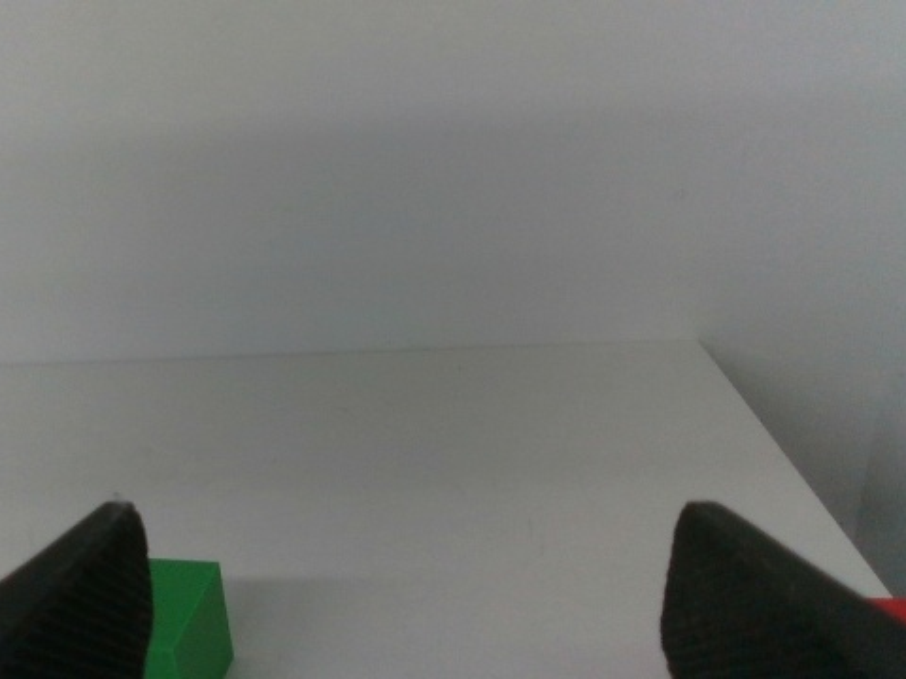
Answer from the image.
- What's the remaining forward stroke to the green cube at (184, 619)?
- The approach-axis offset between the TCP and the green cube at (184, 619) is 16.6 centimeters.
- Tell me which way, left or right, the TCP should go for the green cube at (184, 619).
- To center on the green cube at (184, 619), the arm must translate left.
